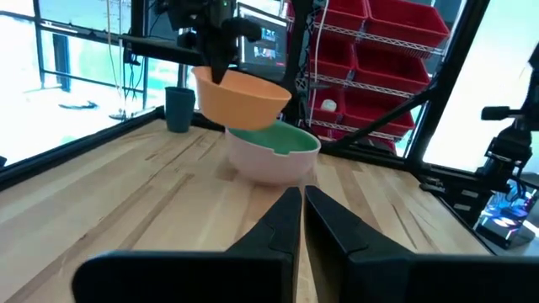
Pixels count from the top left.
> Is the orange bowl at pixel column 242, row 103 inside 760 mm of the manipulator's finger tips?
Yes.
